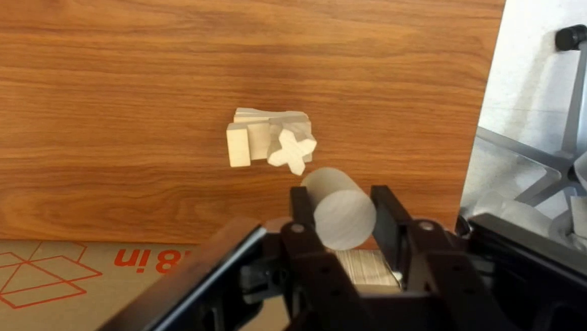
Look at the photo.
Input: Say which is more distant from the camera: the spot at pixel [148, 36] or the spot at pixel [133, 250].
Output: the spot at pixel [133, 250]
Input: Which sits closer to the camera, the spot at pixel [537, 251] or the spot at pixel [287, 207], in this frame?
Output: the spot at pixel [537, 251]
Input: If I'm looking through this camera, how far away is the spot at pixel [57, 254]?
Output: 354 millimeters
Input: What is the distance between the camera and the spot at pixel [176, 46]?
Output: 318 millimeters
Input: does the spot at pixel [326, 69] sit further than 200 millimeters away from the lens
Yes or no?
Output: yes
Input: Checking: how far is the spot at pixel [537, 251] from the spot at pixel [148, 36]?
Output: 312 millimeters
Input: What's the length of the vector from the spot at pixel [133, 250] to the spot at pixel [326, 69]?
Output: 257 millimeters
